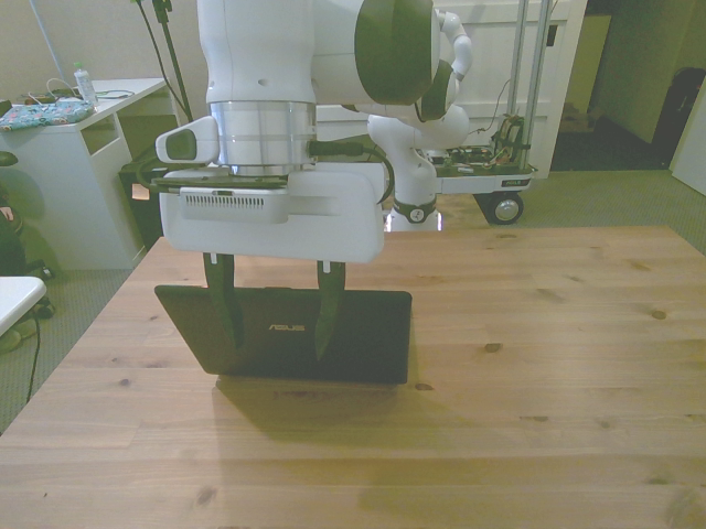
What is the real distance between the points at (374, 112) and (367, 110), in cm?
1.3
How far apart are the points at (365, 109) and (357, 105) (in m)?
0.02
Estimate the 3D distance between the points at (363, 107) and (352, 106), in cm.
2.1
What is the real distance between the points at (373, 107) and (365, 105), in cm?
1.4
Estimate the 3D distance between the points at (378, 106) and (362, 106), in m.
0.03
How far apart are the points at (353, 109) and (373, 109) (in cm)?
4.0
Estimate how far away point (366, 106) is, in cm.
76.0
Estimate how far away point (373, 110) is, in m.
0.77
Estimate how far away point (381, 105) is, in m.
0.75
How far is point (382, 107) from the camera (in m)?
0.75
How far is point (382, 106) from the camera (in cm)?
74.9
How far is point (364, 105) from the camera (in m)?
0.76
